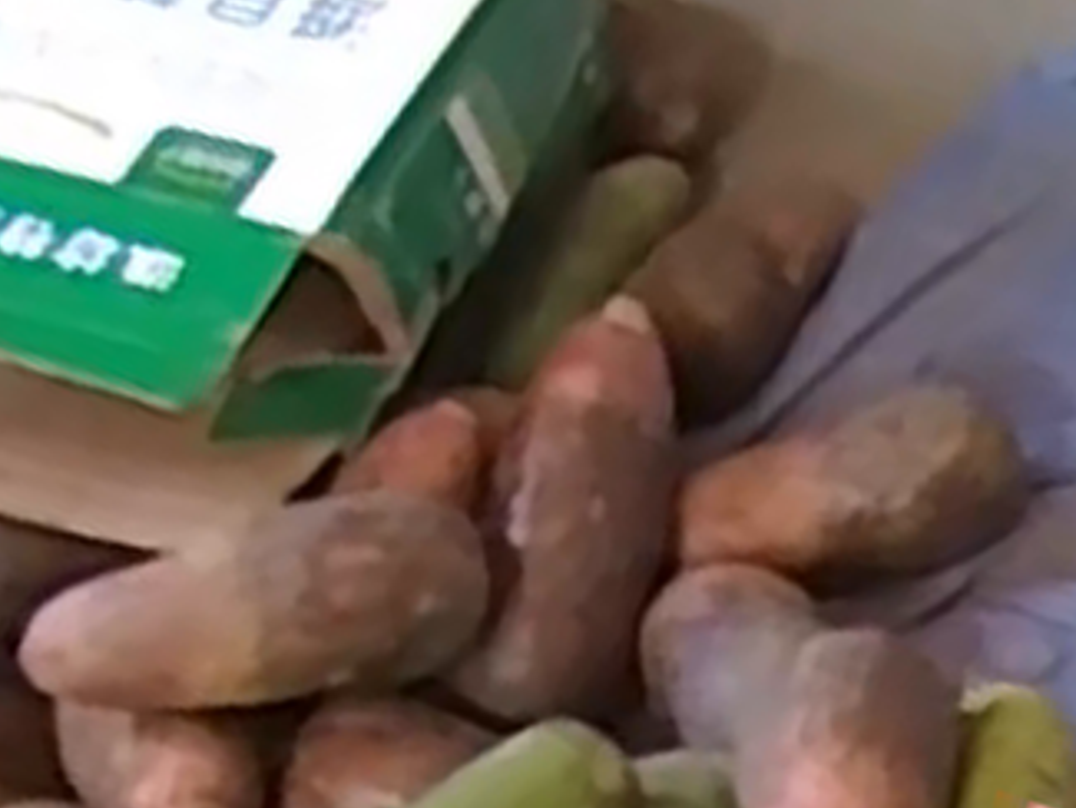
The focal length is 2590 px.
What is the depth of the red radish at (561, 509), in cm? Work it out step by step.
Edges: (623, 295), (534, 721)
Actual span ≈ 17.8 cm
Apparent span = √((623 − 534)² + (721 − 295)²) = 435 px
Distance from the camera = focal length × actual span / apparent span = 2590 × 17.8 / 435 = 106.0 cm
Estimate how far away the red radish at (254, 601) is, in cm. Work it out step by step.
Edges: (18, 649), (491, 577)
Actual span ≈ 18.1 cm
Apparent span = √((491 − 18)² + (649 − 577)²) = 478 px
Distance from the camera = focal length × actual span / apparent span = 2590 × 18.1 / 478 = 98.1 cm
